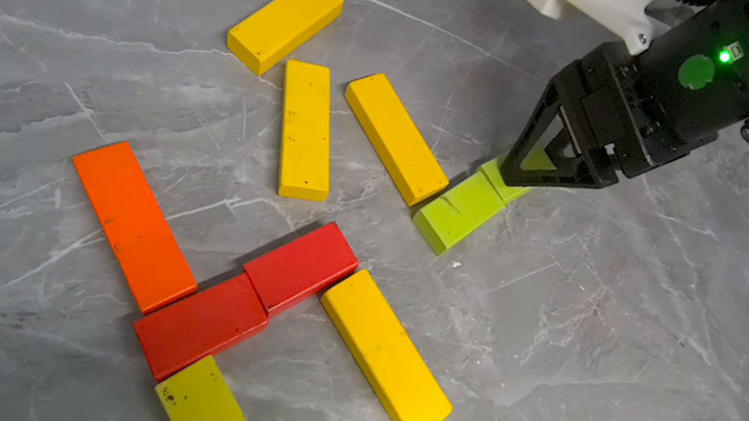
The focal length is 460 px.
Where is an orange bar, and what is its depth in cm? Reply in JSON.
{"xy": [157, 272], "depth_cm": 23.8}
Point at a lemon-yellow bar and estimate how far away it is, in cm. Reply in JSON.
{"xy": [300, 12], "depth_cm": 32.9}
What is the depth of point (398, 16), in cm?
38.0
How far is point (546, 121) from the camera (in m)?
0.28
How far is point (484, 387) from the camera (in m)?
0.28
